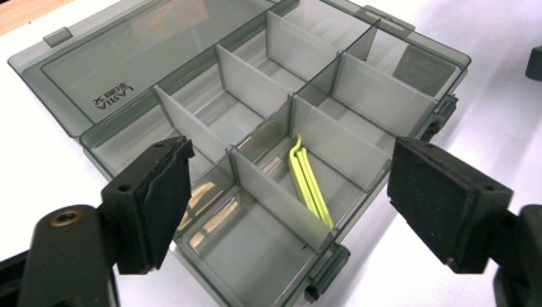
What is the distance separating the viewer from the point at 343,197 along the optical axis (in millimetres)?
168

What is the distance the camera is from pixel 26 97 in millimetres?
210

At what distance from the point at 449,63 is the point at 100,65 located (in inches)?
10.31

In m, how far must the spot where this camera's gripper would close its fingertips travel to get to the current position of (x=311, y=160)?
0.07

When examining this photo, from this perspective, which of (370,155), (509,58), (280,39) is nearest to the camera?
(370,155)

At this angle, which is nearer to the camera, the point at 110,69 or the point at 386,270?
the point at 386,270

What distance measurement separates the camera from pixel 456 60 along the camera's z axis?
17.6cm

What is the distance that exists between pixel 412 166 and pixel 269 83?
0.10 meters

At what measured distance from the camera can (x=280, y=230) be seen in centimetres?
15.7

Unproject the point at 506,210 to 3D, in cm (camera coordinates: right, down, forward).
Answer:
(5.5, 1.3, 6.4)

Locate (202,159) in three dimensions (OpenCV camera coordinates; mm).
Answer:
(-44, 4, 181)

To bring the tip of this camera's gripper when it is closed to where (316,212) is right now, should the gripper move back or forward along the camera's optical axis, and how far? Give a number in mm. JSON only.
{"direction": "forward", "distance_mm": 41}

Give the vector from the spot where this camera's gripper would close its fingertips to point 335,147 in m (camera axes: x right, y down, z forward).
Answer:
(0.027, -0.010, 0.048)

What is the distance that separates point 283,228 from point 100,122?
115 mm

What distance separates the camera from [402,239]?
6.13 inches

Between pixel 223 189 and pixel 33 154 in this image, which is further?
pixel 33 154

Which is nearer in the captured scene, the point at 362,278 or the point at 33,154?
the point at 362,278

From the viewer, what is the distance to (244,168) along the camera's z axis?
0.14 metres

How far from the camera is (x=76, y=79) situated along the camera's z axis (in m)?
0.22

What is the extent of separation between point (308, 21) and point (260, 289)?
0.20 meters

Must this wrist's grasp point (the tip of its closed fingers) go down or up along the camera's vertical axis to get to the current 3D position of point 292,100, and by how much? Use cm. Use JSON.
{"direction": "up", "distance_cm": 3.6}

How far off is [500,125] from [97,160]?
258mm

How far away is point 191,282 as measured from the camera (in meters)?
0.14

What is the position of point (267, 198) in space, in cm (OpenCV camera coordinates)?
(-0.1, 2.5, 14.9)

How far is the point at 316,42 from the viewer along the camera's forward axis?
18.4 centimetres

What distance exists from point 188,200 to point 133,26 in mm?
224

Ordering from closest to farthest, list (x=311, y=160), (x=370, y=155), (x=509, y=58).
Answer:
1. (x=370, y=155)
2. (x=311, y=160)
3. (x=509, y=58)
